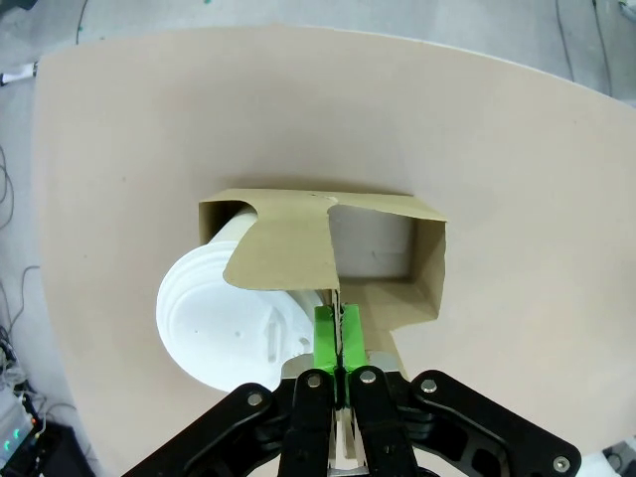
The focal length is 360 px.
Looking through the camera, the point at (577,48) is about 1061mm away.
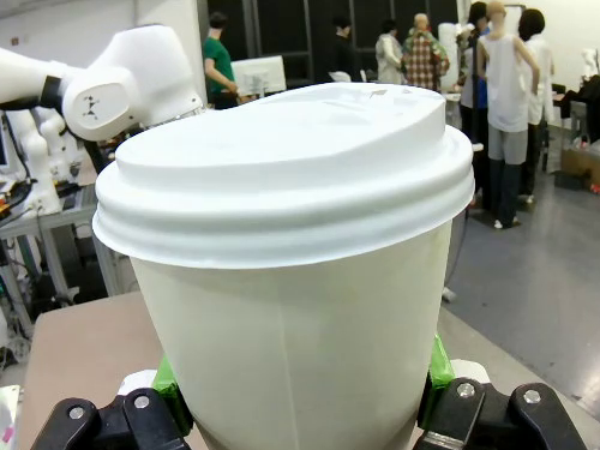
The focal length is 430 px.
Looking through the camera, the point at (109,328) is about 820mm away.
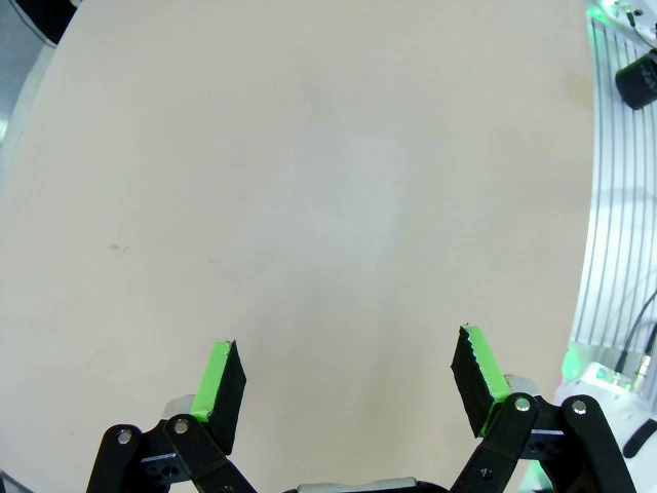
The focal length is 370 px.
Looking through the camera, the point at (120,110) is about 302mm away.
